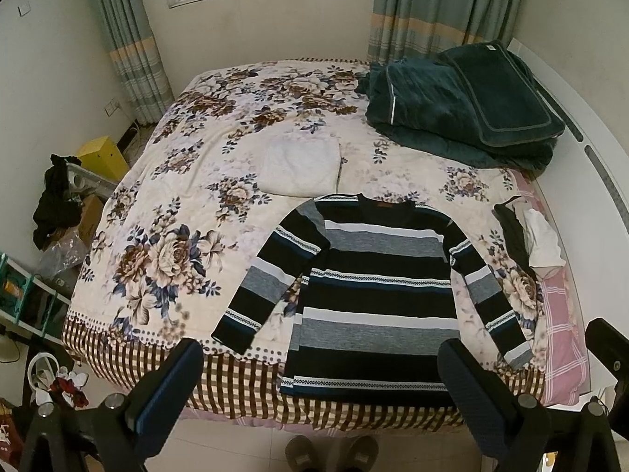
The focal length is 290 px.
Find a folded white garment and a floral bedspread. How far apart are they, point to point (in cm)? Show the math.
Folded white garment: pixel (301, 167), depth ~ 87.0 cm
Floral bedspread: pixel (187, 201), depth ~ 84.6 cm
Difference in the image plane ~ 38.6 cm
Depth difference = 87.0 - 84.6 = 2.4 cm
Straight-line distance = sqrt(difference in the image plane**2 + depth difference**2) = sqrt(38.6**2 + 2.4**2) = 38.7 cm
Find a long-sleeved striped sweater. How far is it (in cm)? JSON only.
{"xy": [363, 294], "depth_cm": 69.3}
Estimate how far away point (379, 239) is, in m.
0.77
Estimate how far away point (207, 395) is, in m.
0.58
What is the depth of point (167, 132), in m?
1.06
